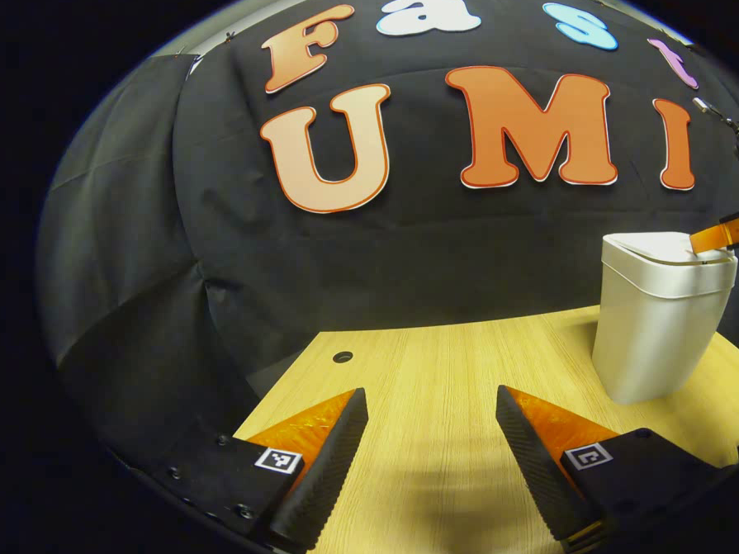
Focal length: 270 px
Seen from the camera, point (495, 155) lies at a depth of 16.6 inches.
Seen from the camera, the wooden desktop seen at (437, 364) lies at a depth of 21.6 inches.
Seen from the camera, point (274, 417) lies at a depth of 19.4 inches.
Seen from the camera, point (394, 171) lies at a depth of 19.2 inches.
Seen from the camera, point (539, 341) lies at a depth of 19.8 inches.
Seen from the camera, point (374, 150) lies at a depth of 18.6 inches.
